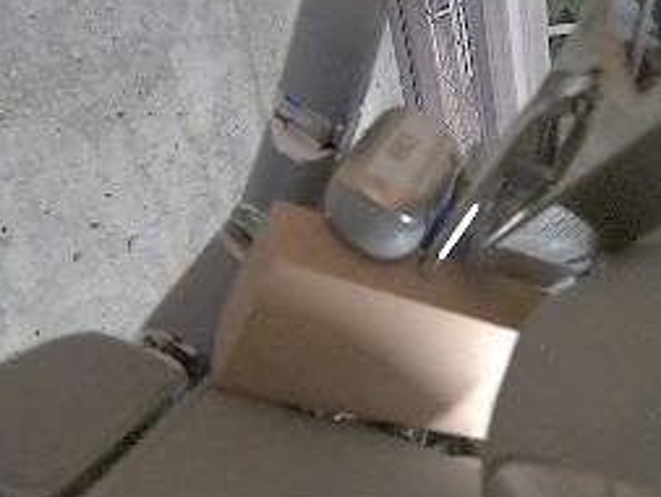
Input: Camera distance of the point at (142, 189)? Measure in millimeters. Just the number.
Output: 585
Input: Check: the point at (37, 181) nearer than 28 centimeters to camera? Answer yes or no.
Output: No.
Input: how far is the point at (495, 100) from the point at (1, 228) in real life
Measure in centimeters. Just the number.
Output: 58.3
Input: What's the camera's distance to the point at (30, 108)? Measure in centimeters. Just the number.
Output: 49.0
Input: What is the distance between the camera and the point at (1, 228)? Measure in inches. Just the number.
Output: 18.8
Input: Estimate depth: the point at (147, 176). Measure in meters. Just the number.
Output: 0.588
